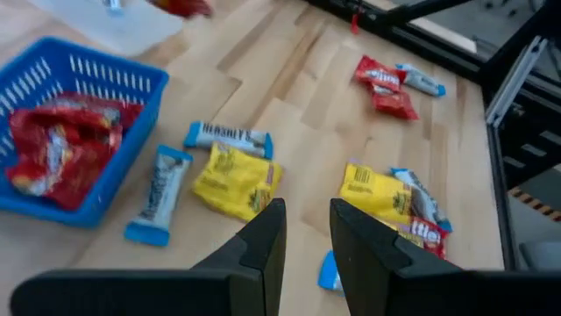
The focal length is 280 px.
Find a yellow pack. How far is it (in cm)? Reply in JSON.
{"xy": [237, 183], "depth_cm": 26.2}
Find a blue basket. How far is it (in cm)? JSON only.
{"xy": [57, 67], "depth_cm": 25.8}
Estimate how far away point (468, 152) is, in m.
0.408
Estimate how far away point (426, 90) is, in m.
0.463
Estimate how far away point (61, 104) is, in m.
0.239
